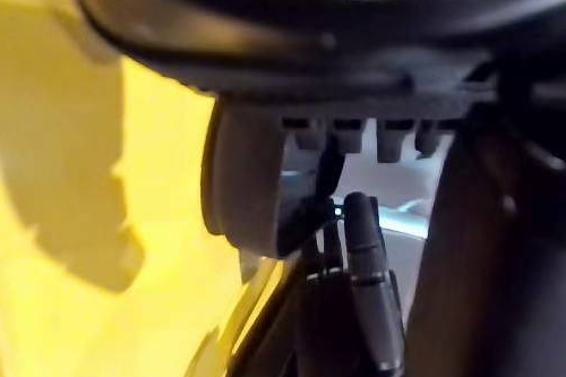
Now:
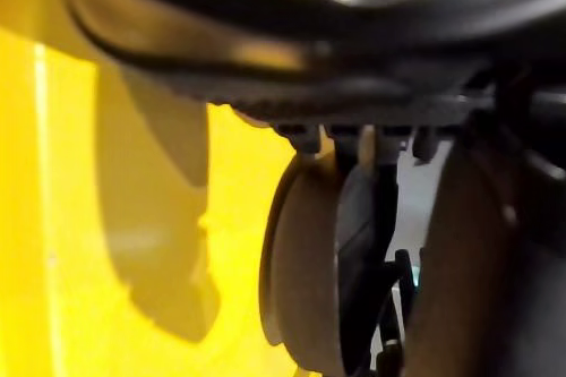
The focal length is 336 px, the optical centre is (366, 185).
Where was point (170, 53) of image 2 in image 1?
on the gripper
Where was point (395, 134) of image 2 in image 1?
on the gripper
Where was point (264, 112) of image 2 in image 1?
on the gripper
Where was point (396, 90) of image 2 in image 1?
on the gripper
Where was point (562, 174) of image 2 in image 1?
on the gripper
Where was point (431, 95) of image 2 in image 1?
on the gripper
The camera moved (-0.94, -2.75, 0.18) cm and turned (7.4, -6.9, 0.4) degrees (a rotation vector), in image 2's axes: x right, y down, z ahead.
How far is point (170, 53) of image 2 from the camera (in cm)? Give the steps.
In image 1: it moves with the camera, so can't triangulate
Estimated depth ≈ 5.4 cm
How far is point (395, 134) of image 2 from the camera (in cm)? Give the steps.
In image 1: it moves with the camera, so can't triangulate
Estimated depth ≈ 11.1 cm
